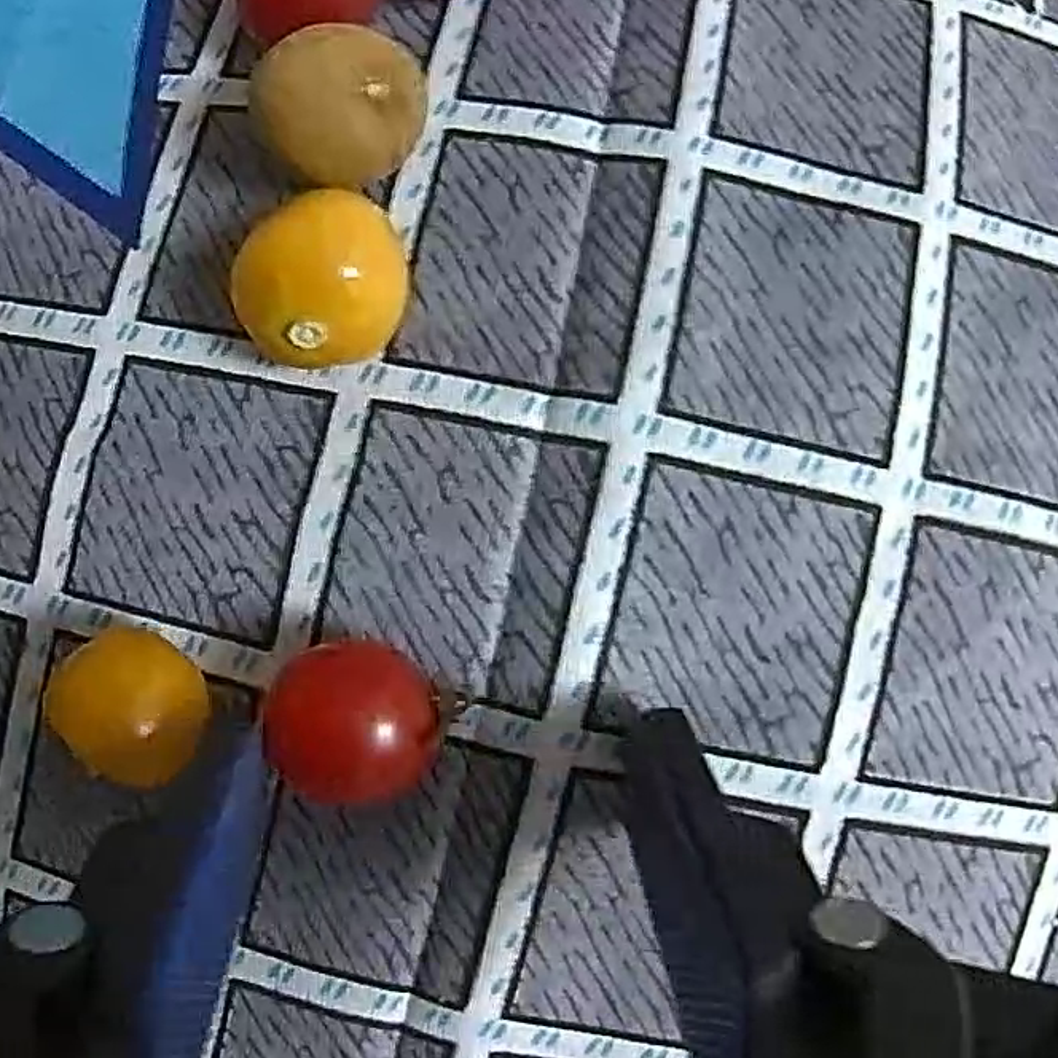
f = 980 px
### In image terms, which way, right or left, should the gripper shift to go from the red tomato at (352, 721) over to the yellow tomato at (128, 708)?
1. right 2. left
2. left

### If the red tomato at (352, 721) were turned to face the yellow tomato at (128, 708), would it be facing to the left or right in the photo?
1. left 2. right
1. left

